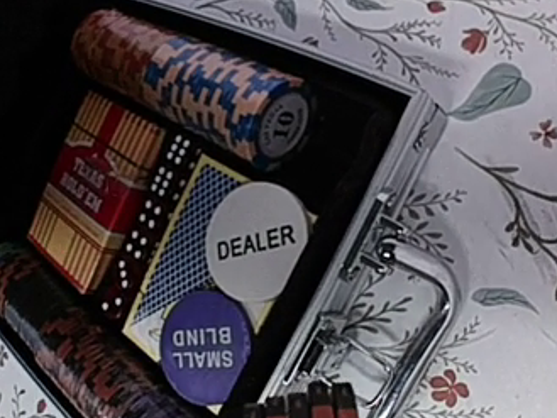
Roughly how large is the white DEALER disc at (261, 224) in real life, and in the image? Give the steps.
Real size ≈ 4.7 cm
Opposite edges: (227, 294), (280, 187)
Apparent size = √((280 − 227)² + (294 − 187)²) = 119 px
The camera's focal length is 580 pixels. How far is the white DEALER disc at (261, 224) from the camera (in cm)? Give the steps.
Distance = focal length × real size ÷ apparent size = 580 × 4.7 ÷ 119 = 22.9 cm
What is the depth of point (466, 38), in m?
0.22
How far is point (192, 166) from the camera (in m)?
0.25
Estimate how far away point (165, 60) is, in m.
0.23
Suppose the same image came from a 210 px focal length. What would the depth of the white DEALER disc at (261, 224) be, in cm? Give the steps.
Distance = focal length × real size ÷ apparent size = 210 × 4.7 ÷ 119 = 8.3 cm
